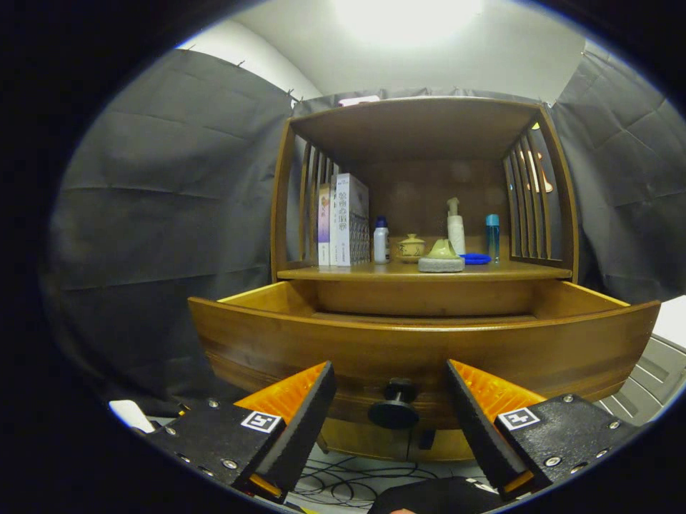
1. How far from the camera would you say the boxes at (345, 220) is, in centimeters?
53.1
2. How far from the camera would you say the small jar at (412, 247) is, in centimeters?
55.5
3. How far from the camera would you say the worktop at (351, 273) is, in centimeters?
38.4
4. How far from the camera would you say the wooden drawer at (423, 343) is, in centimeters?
14.7
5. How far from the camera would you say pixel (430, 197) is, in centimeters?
64.6
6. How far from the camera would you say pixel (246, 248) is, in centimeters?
100.2
